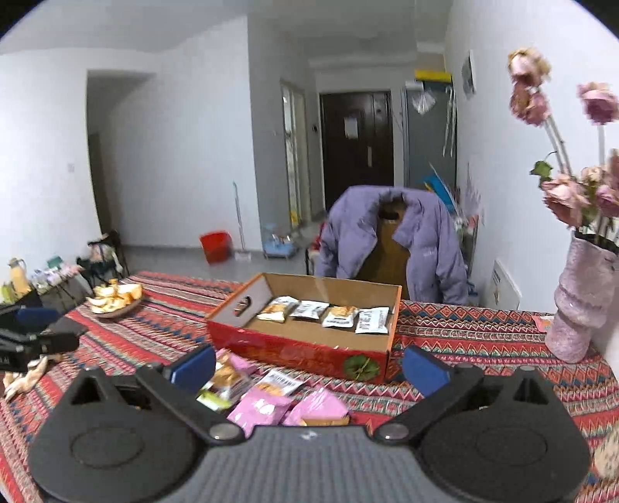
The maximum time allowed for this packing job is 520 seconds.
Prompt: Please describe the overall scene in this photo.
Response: A table covered with a patterned red cloth holds an open cardboard box containing a row of small packets, with more packets lying in front of it. A vase of pink flowers stands on the right, and a purple padded jacket hangs over a chair behind the table. The room beyond has white walls, a dark door and a red bucket on the floor.

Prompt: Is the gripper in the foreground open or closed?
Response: The gripper is open.

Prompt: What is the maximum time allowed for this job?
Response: 520 seconds

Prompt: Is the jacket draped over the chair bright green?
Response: No, it is purple.

Prompt: How far is the red zigzag-patterned woven cloth at (464, 341) from where the picture was taken, in metres? Use a full sentence.
Response: The photo places the red zigzag-patterned woven cloth at (464, 341) at a depth of 0.50 m.

